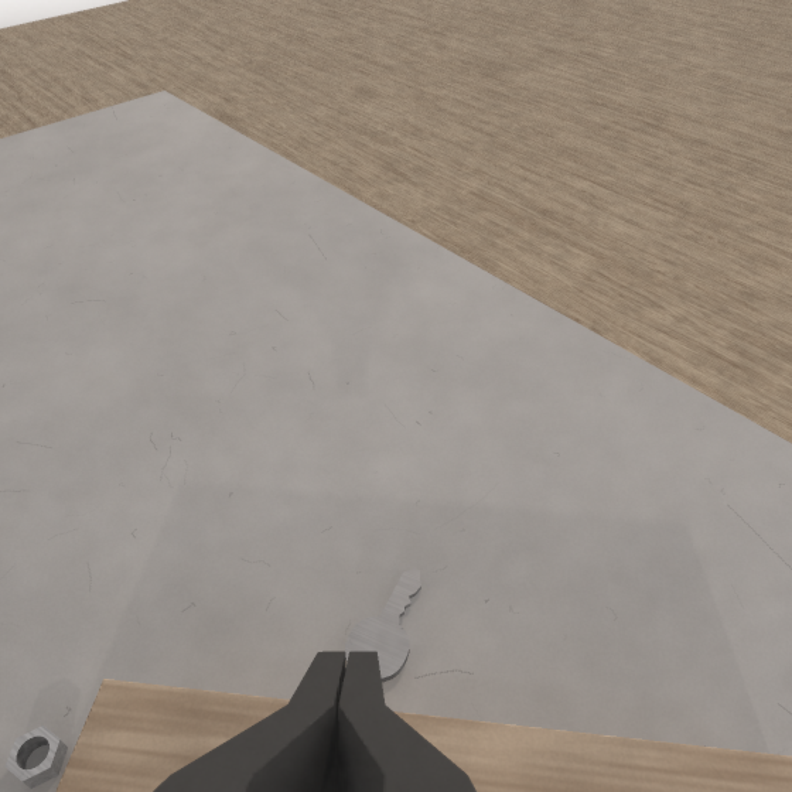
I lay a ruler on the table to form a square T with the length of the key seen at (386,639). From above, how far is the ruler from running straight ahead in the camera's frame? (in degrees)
65
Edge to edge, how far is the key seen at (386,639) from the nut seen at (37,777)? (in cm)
8
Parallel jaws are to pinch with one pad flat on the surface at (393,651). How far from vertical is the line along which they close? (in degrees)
0
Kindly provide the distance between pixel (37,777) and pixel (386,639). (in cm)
10
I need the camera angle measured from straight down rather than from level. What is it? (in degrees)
46
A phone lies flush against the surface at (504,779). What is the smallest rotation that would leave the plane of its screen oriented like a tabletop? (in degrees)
0
